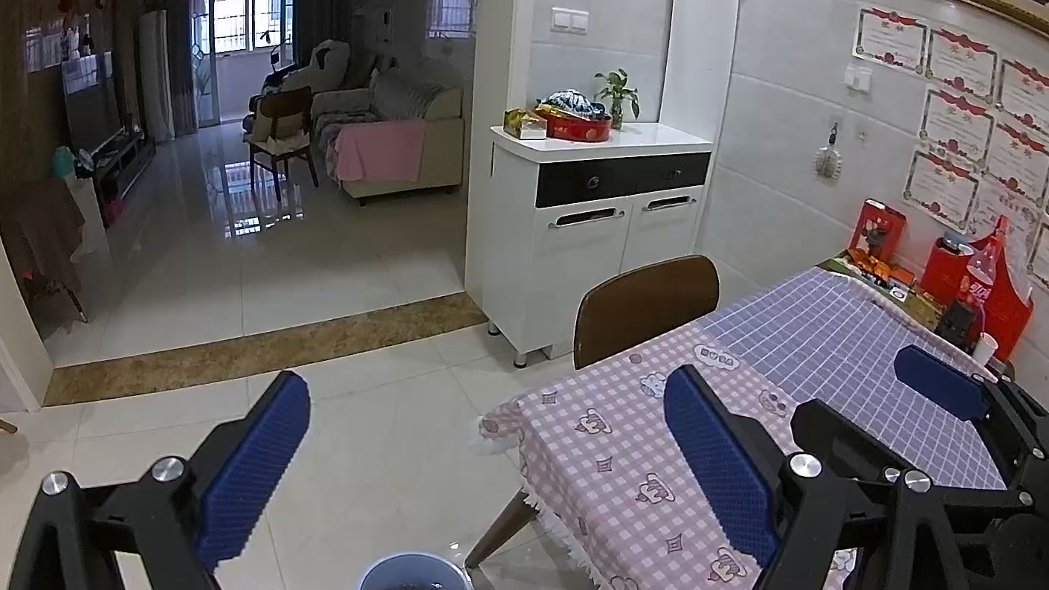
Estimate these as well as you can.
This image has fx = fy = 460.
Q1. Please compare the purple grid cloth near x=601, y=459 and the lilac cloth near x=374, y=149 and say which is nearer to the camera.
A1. Going with the purple grid cloth.

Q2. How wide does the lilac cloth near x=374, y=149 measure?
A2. 0.40m, roughly.

